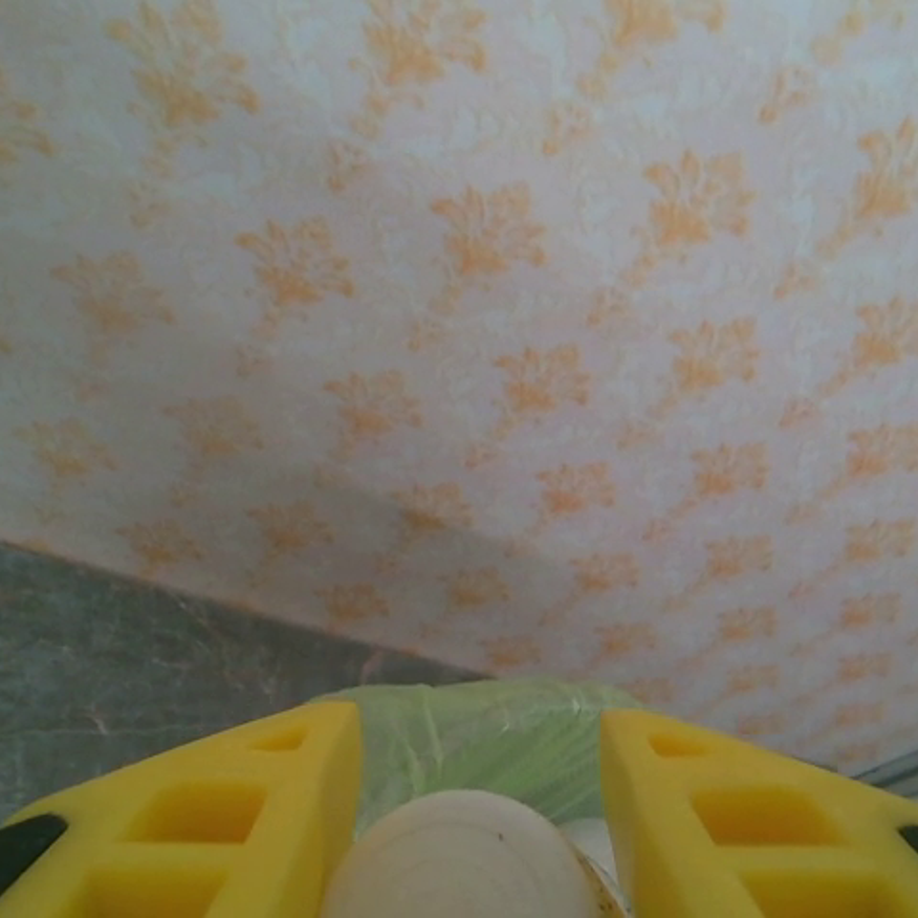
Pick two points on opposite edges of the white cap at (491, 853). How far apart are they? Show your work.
Real span ≈ 2.5 cm
Endpoints: (347, 853), (578, 853)
Span in pixels = 578 - 347 = 231 px
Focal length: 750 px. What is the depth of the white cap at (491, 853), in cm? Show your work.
Distance = focal length × real span / span in pixels = 750 × 2.5 / 231 = 8.1 cm
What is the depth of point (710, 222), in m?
0.35
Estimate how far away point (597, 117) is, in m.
0.31
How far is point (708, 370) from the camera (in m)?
0.41
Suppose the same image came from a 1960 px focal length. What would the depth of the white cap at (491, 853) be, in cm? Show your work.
Distance = focal length × real span / span in pixels = 1960 × 2.5 / 231 = 21.2 cm
